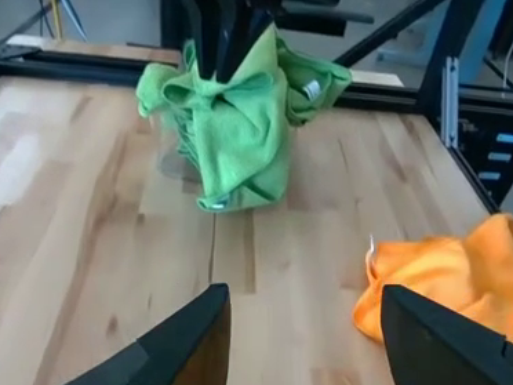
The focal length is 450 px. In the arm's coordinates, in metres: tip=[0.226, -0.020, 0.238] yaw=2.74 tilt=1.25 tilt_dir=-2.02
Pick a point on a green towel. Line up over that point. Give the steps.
Green towel: pixel (233, 117)
Spot straight below the gripper: below the picture
Gap right in the picture ≈ -0.030 m
Gap up in the picture ≈ 0.350 m
Picture right, in the arm's axes = (cos(yaw), sin(yaw)) = (cos(2.74), sin(2.74)) = (-0.920, 0.391)
Picture up, in the arm's axes = (-sin(yaw), cos(yaw)) = (-0.391, -0.920)
Move = gap right × picture right + gap up × picture up = -0.030 × (-0.920, 0.391) + 0.350 × (-0.391, -0.920) = (-0.109, -0.334) m
New position = tip + move = (0.226, -0.020) + (-0.109, -0.334) = (0.117, -0.354) m
Length of the move = √((-0.109)² + (-0.334)²) = 0.351 m
Lined up to begin with (within 0.02 m)? 0.351 ≥ 0.02, so no
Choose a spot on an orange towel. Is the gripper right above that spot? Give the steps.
Orange towel: pixel (466, 273)
Spot straight below the gripper: below the picture
Gap right in the picture ≈ 0.200 m
Gap up in the picture ≈ 0.224 m
Picture right, in the arm's axes = (cos(yaw), sin(yaw)) = (cos(2.74), sin(2.74)) = (-0.920, 0.391)
Picture up, in the arm's axes = (-sin(yaw), cos(yaw)) = (-0.391, -0.920)
Move = gap right × picture right + gap up × picture up = 0.200 × (-0.920, 0.391) + 0.224 × (-0.391, -0.920) = (-0.272, -0.128) m
New position = tip + move = (0.226, -0.020) + (-0.272, -0.128) = (-0.046, -0.148) m
Length of the move = √((-0.272)² + (-0.128)²) = 0.301 m
Lined up (within 0.02 m)? 0.301 ≥ 0.02, so no
